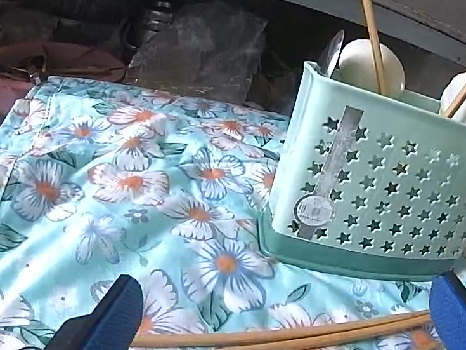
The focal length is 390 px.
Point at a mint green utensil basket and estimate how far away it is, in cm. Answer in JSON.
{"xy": [381, 187], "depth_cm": 26.8}
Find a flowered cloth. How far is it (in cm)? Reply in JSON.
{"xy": [96, 181], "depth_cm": 29.1}
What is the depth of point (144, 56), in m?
0.60
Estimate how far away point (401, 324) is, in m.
0.26
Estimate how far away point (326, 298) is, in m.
0.27
